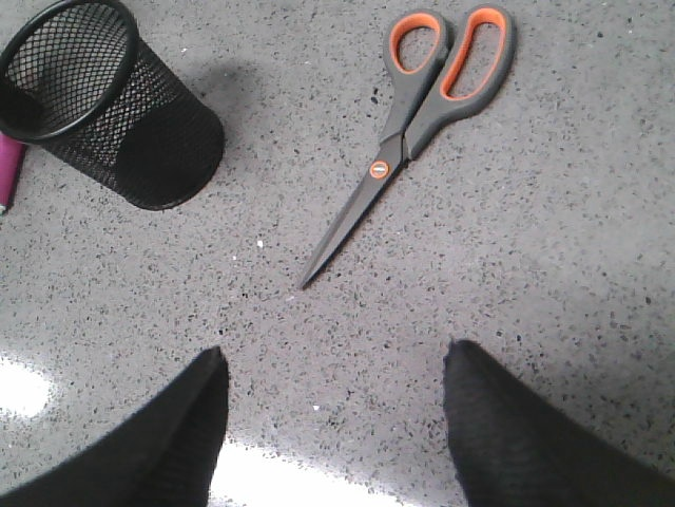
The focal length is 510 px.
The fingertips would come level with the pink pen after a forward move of 289 mm.
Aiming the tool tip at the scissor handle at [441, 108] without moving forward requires 58 mm right and 39 mm up.
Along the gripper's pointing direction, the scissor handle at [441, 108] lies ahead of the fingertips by 197 mm.
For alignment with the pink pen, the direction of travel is left.
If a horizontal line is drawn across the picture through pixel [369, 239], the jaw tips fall below it.
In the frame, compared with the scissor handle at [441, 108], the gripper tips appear lower.
